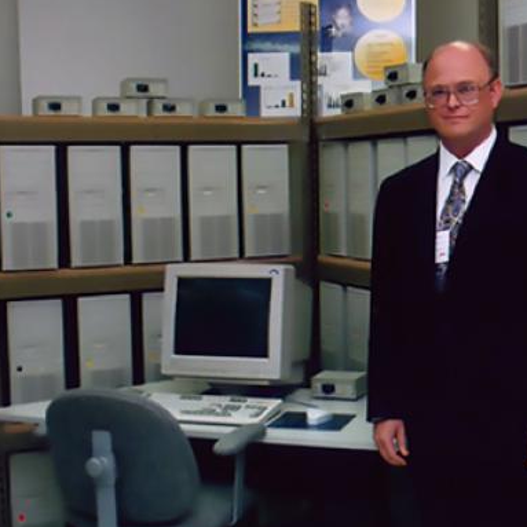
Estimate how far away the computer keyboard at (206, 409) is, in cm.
246.7
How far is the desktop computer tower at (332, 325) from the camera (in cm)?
299.4
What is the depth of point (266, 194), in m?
3.035
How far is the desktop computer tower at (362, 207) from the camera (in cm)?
284.2
